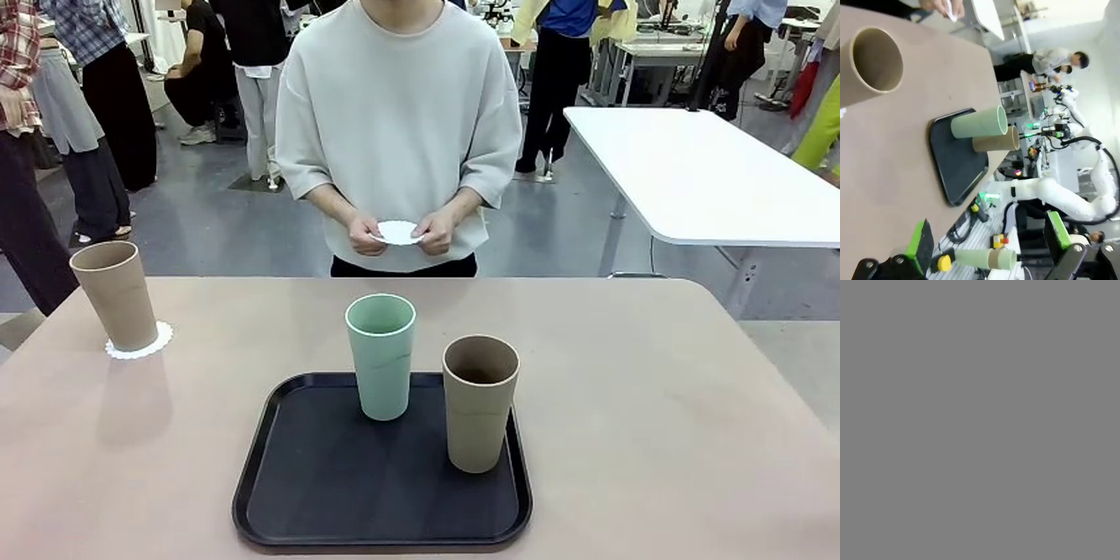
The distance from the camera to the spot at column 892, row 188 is 402 mm.
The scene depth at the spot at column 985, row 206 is 1095 mm.
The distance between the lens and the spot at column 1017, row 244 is 1372 mm.
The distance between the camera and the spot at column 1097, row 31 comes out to 3633 mm.
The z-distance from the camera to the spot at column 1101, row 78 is 4297 mm.
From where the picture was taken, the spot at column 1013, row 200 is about 1124 mm away.
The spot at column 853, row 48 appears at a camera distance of 224 mm.
